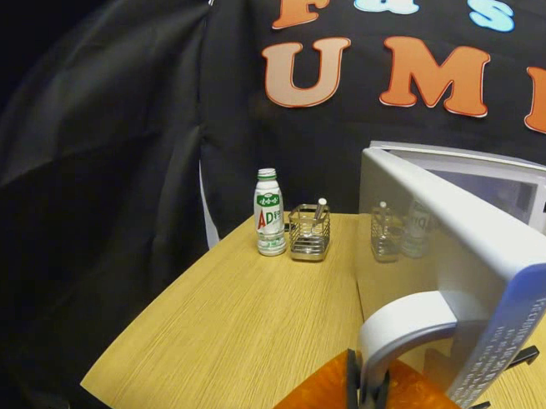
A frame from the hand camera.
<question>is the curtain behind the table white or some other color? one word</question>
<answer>Black</answer>
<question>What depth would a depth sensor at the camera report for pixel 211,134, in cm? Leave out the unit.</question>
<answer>96.6</answer>
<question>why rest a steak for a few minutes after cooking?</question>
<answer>So it keeps its juices</answer>
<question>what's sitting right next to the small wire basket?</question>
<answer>A white bottle with green and red markings is next to it.</answer>
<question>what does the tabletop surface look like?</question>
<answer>It has a light wood-grain pattern.</answer>
